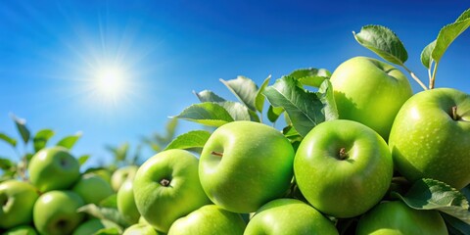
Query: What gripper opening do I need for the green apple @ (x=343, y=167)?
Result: 0.075 meters.
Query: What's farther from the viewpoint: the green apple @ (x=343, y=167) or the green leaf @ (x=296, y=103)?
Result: The green leaf.
